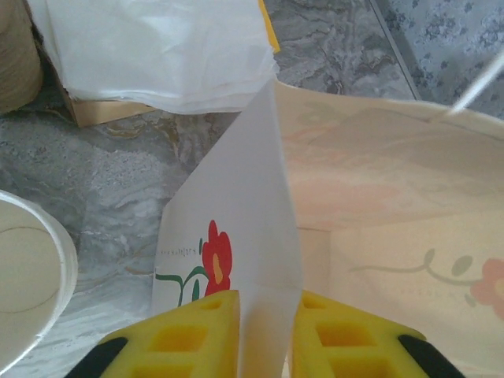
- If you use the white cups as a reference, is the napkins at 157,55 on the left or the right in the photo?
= right
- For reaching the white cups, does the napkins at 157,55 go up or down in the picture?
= down
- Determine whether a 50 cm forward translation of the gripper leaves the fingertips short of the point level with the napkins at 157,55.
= no
